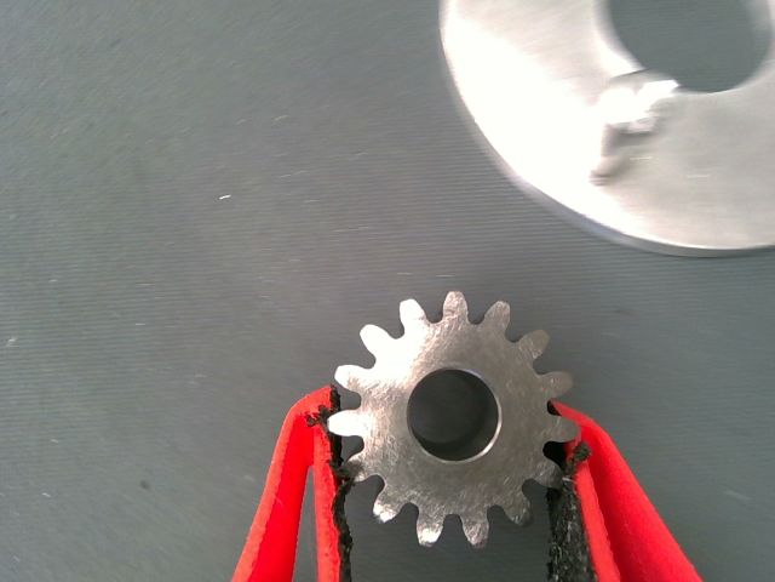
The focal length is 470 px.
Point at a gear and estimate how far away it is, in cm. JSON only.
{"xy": [445, 488], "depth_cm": 7.5}
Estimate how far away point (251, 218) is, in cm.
12.1
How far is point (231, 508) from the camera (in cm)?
10.8
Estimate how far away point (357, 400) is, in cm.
10.0
